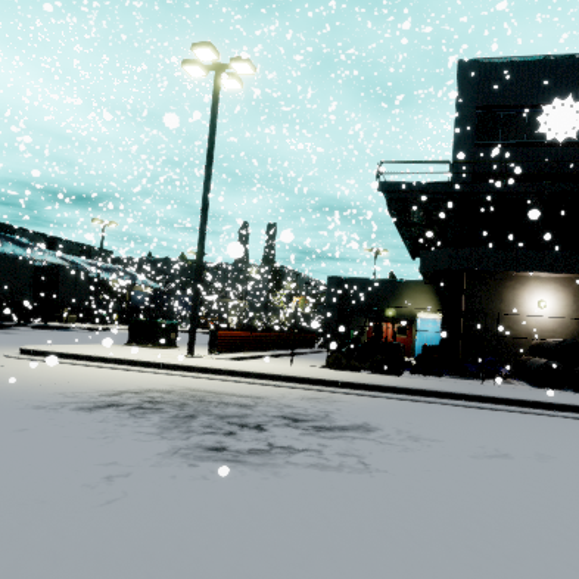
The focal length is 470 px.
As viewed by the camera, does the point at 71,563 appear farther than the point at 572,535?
No

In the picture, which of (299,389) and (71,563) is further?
(299,389)

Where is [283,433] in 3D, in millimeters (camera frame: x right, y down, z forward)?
(-34, 2023, 6546)

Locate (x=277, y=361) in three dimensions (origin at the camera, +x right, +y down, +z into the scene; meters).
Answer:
(-0.32, 2.90, 18.70)

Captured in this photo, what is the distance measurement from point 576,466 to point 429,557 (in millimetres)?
3728

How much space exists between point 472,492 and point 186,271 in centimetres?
7356

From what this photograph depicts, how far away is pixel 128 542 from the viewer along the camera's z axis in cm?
317

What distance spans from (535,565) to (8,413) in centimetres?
683

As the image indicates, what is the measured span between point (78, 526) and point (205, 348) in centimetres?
1841

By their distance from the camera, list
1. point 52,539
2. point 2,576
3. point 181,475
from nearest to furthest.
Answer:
point 2,576
point 52,539
point 181,475

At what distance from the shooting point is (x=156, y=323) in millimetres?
19149

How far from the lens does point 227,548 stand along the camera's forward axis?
310 centimetres

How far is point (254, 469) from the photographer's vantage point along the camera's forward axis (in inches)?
191

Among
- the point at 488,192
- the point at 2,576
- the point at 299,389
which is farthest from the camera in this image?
the point at 488,192

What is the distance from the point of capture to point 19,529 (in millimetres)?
3319

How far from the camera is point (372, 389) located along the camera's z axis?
11.3 metres

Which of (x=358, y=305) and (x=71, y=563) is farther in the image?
(x=358, y=305)

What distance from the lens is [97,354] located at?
14.2 metres

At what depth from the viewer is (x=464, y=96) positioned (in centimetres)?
2225

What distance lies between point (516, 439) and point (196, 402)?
5495 mm

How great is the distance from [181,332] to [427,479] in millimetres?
49232

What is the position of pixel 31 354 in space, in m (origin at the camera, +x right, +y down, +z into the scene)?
(-7.35, 1.95, 14.84)

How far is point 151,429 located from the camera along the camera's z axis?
6.45m
